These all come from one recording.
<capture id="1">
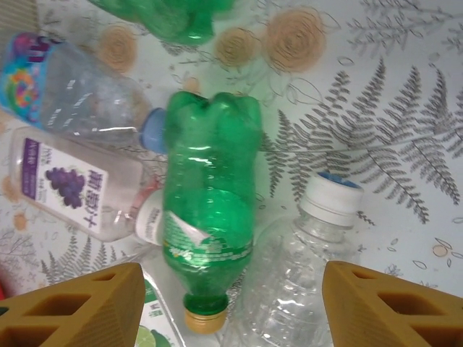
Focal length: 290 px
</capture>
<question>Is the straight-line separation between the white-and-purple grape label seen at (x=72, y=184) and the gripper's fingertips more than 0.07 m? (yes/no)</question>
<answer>yes</answer>
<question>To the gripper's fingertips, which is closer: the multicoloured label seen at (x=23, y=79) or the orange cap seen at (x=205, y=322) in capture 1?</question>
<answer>orange cap</answer>
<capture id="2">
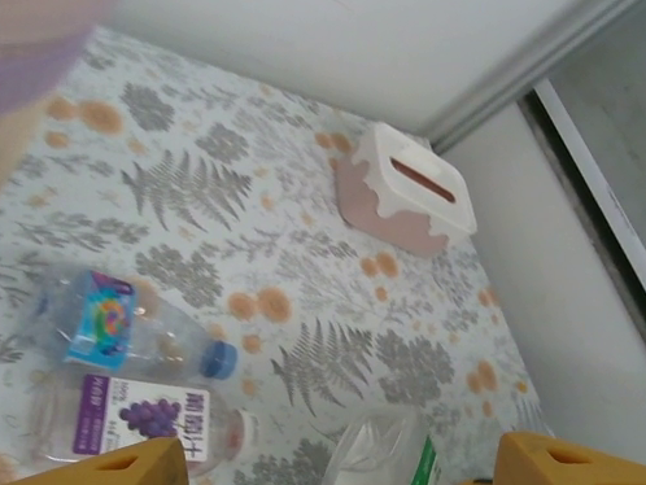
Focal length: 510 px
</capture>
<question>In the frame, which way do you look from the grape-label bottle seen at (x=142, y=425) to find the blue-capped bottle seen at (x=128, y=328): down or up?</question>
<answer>up</answer>
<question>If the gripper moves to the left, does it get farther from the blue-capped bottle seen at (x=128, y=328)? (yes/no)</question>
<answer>no</answer>
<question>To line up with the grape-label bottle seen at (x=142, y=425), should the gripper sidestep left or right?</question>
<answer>left</answer>
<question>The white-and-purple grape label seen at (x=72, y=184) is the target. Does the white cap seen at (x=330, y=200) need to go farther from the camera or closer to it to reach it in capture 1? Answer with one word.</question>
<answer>farther</answer>
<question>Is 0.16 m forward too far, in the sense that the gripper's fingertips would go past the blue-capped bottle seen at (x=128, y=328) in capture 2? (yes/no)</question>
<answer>no</answer>
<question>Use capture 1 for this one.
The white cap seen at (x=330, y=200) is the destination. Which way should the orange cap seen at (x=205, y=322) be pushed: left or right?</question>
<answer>right</answer>
